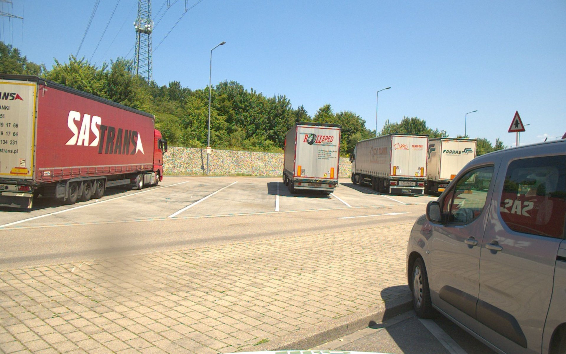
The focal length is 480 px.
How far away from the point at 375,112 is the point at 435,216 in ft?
216

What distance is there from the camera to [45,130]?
49.8 feet

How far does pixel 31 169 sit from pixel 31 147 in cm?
63

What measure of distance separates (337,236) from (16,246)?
21.0ft

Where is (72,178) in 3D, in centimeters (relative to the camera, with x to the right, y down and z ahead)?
(-783, 15, 1733)

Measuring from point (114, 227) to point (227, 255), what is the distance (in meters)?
5.84

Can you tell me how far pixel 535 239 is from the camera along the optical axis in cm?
315

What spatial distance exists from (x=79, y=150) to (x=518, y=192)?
676 inches

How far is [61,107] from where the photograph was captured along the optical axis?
16.2 meters

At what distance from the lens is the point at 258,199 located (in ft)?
78.1

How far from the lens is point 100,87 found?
42164mm

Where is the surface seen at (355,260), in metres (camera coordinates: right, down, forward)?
(1.14, 1.36, 7.90)

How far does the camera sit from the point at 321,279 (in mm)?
6379

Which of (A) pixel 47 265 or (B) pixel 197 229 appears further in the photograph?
(B) pixel 197 229

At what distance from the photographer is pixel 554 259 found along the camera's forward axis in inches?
115

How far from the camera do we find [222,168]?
49999mm

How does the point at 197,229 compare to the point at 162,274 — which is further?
the point at 197,229

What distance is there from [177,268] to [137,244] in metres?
3.00

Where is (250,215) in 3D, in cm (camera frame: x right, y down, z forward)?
(-131, 140, 1679)

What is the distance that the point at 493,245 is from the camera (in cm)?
364

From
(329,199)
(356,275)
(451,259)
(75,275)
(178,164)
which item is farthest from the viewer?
(178,164)

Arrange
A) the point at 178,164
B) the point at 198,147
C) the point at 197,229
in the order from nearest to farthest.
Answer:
the point at 197,229 → the point at 178,164 → the point at 198,147

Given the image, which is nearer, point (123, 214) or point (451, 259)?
point (451, 259)
